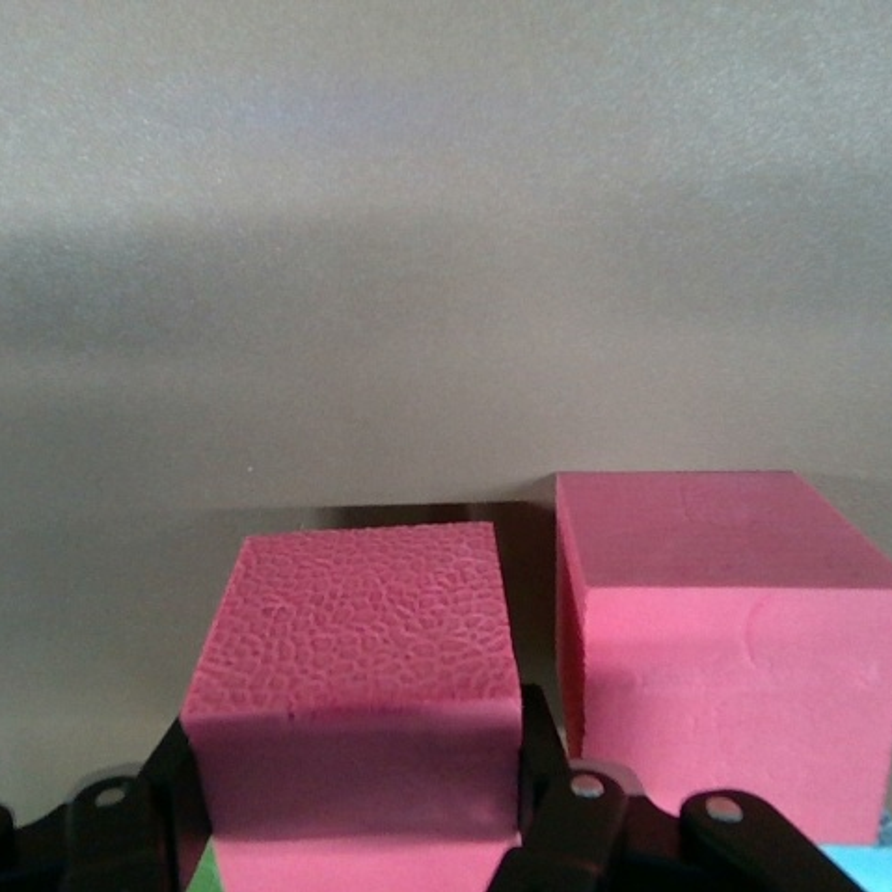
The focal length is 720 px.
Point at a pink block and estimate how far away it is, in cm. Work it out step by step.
Position in the image: (352, 706)
Edge pixels: (183, 710), (518, 707)
Apparent size = √((518 - 183)² + (710 - 707)²) = 335 px
True size ≈ 5.9 cm
Distance from the camera = focal length · true size / apparent size = 720 · 5.9 / 335 = 12.7 cm
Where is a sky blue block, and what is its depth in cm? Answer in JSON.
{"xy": [879, 866], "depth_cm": 14.8}
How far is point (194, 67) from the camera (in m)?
0.17
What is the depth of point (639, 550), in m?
0.15
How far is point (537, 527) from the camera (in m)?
0.19
